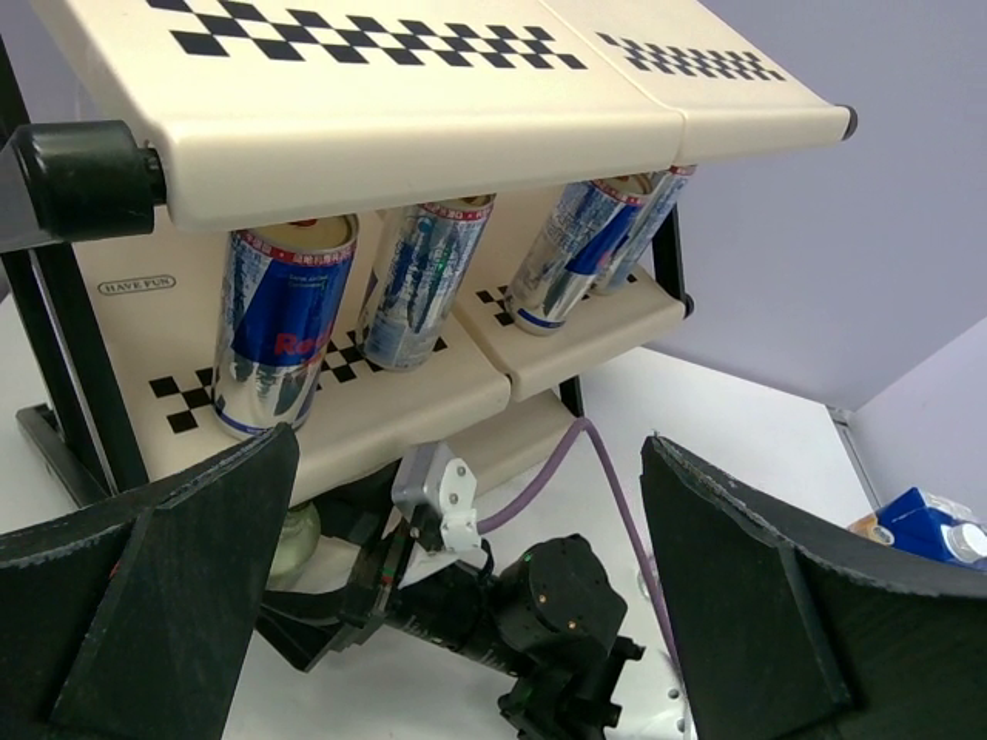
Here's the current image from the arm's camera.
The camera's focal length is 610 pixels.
<question>Compute the lateral displacement of the can at pixel (286, 276) from the center of the fingertips.</question>
<answer>Left by 7.9 centimeters.</answer>
<question>How far forward until the jaws are level with the can at pixel (286, 276)?</question>
<answer>10.3 centimeters.</answer>
